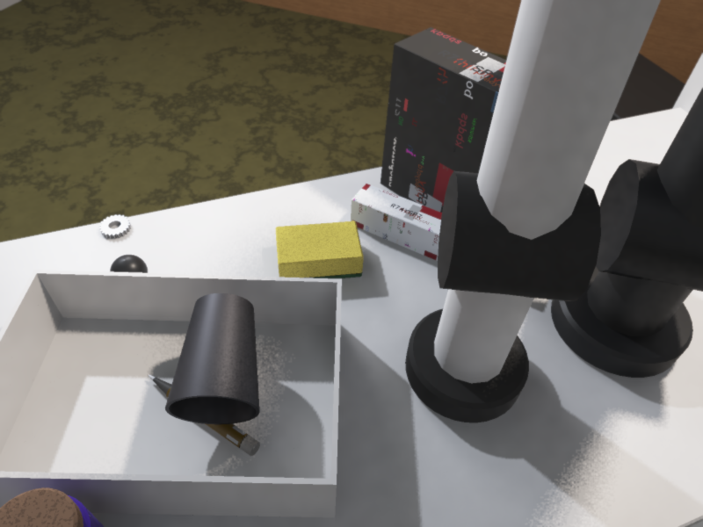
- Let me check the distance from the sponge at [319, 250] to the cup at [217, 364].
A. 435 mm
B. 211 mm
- B.
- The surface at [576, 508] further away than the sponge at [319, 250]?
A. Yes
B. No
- B.
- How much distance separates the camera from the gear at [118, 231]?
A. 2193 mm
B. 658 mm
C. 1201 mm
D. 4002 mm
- B.
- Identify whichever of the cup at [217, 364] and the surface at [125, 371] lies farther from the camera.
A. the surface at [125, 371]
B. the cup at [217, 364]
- A.
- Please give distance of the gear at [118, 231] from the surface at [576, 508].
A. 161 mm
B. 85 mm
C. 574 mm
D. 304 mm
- C.
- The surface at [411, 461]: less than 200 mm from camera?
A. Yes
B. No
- B.
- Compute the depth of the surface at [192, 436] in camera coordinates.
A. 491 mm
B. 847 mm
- A.
